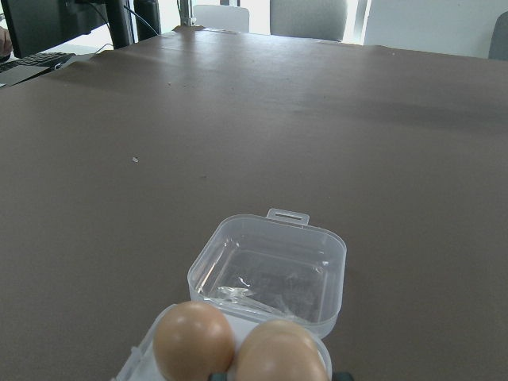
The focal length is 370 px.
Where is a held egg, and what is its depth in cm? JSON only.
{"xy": [282, 352], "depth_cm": 17.1}
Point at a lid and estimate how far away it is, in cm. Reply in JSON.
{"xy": [274, 266], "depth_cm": 29.6}
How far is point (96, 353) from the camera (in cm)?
23.0
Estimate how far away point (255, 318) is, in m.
0.214
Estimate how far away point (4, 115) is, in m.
0.532
